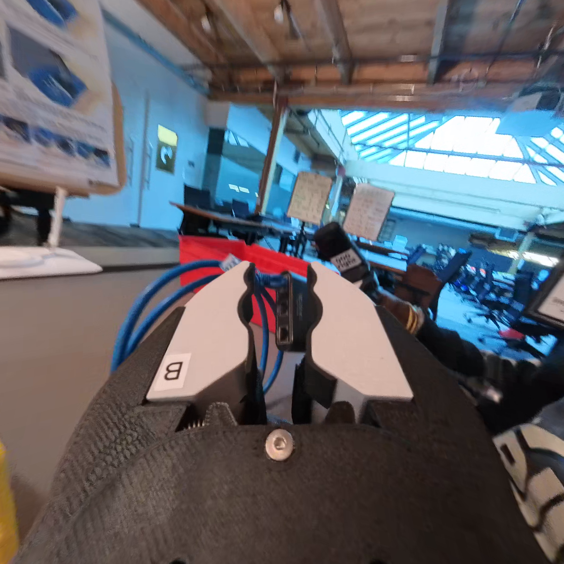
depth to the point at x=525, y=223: 481 centimeters
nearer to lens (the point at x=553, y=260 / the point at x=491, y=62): the point at x=491, y=62
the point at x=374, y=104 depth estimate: 379 centimeters
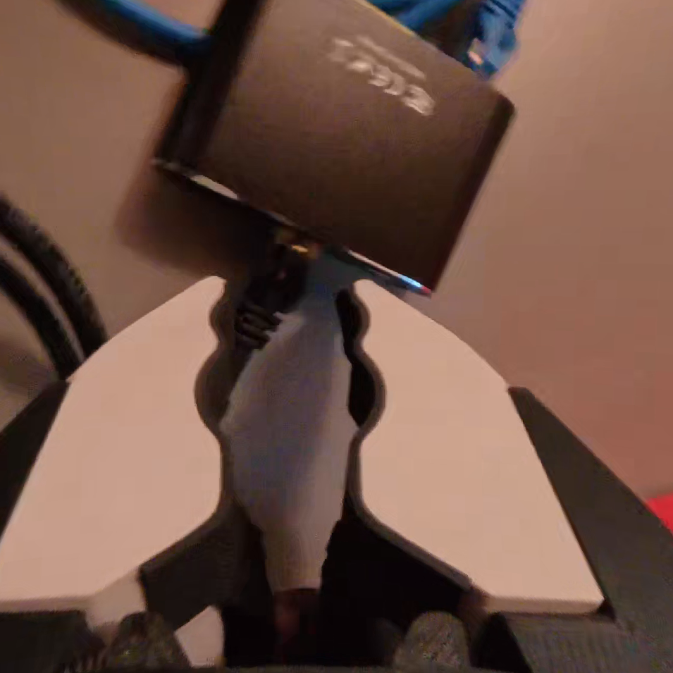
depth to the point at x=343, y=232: 13 centimeters
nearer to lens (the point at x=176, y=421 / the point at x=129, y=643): the point at x=129, y=643
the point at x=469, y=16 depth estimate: 16 centimeters
